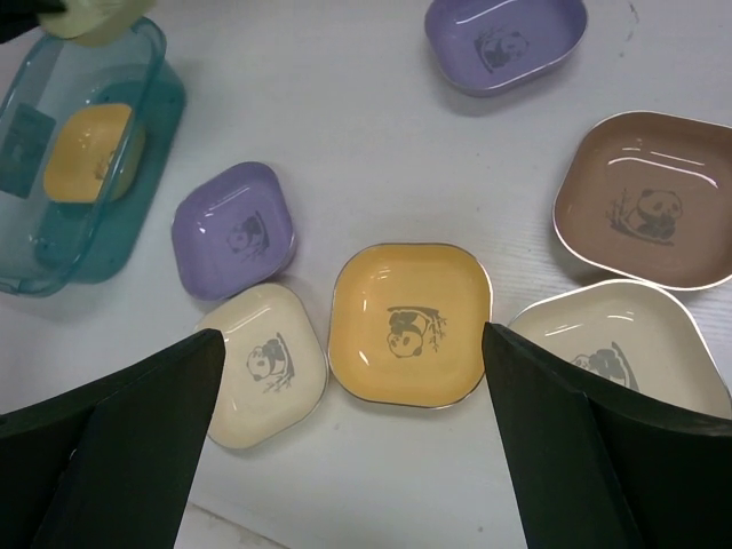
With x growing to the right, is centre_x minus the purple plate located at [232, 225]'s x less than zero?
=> No.
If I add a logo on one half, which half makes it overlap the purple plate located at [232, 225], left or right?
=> Left.
